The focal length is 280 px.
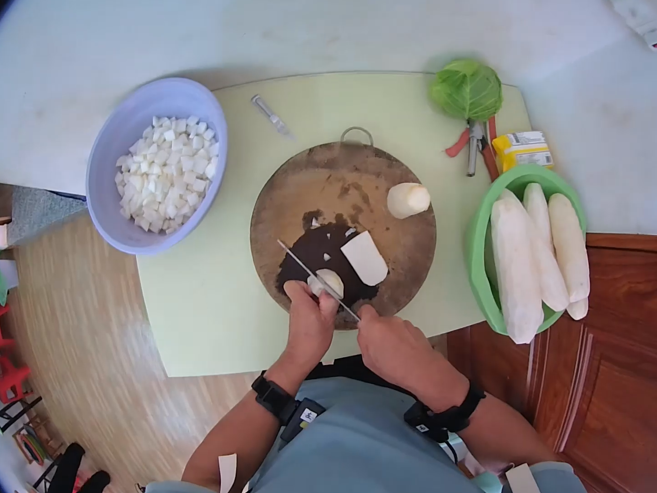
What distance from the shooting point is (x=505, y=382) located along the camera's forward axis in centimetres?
77.4

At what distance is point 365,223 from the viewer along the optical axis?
487mm

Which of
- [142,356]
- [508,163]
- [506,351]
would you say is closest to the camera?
[508,163]

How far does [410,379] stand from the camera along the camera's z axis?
0.954ft

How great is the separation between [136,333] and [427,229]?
4.584 ft

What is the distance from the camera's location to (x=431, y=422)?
0.289 meters

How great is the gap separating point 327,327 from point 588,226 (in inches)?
23.45

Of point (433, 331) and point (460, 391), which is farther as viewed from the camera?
point (433, 331)

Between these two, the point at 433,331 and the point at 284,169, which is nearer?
the point at 284,169

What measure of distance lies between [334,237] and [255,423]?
320 mm

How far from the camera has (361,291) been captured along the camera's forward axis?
0.482 m

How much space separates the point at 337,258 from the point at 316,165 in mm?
165

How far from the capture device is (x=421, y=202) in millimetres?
409

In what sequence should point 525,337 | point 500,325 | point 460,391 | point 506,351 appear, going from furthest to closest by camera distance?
point 506,351 → point 500,325 → point 525,337 → point 460,391

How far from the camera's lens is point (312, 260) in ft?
1.582

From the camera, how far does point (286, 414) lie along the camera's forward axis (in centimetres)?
31.6

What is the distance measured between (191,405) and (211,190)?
1.308 m

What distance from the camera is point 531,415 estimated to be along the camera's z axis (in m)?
0.605

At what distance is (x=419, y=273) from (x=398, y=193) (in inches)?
6.26

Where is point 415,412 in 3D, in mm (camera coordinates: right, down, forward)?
(107, 215, 303)

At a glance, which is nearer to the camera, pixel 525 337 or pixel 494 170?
pixel 525 337

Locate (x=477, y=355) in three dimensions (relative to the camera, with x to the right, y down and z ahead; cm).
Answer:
(60.6, 45.3, 98.0)

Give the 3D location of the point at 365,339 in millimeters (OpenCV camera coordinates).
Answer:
(44, 115, 330)
